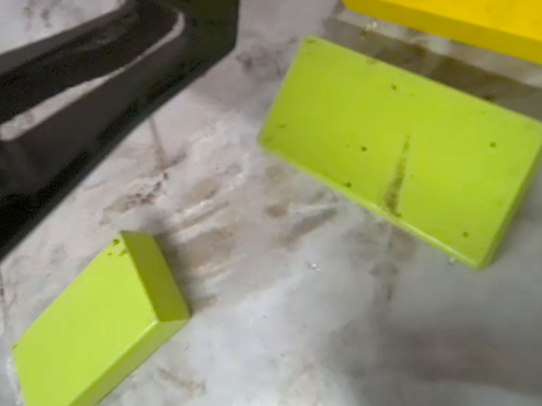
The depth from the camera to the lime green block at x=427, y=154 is 10.3cm.
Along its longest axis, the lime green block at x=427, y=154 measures 5.9cm.
